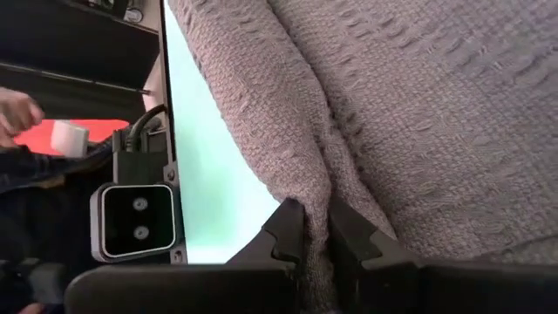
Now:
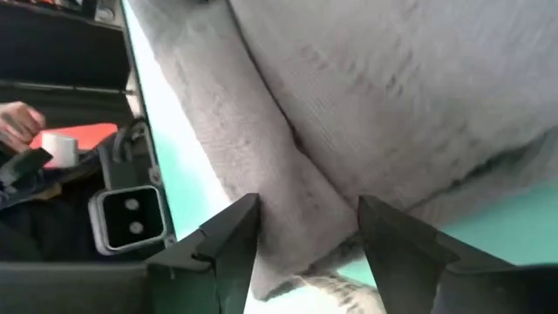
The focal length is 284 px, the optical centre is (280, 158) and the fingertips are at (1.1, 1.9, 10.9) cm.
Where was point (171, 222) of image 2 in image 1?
[182, 232]
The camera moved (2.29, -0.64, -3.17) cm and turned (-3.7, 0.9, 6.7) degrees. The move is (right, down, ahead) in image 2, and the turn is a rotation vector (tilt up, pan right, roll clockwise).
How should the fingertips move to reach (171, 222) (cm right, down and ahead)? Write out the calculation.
Match in image 1: (182, 232)
Lens distortion: small
Without the rotation = (182, 232) rotated by (3.7, -0.9, -6.7) degrees = (187, 224)
Shift in x = 187 - 171 = 16 px
Pixels from centre = 187 - 280 = -93 px
Depth = (focal length * move right - pixels from centre * move ahead) / shift = (284 * 2.29 - (-93) * (-3.17)) / 16 = (650.36 - 294.81) / 16 = 355.55 / 16 = 22.2 cm
Right of the camera = (x - centre x) * depth / focal length = (171 - 280) * 22.2 / 284 = -8.5 cm
Down from the camera = (y - centre y) * depth / focal length = (222 - 158) * 22.2 / 284 = 5.0 cm
From the fingertips = (right, down, depth) - fingertips = (-8.5, 5.0, 22.2) - (1.1, 1.9, 10.9) = (-9.6, 3.1, 11.3) cm
Between the fingers? no
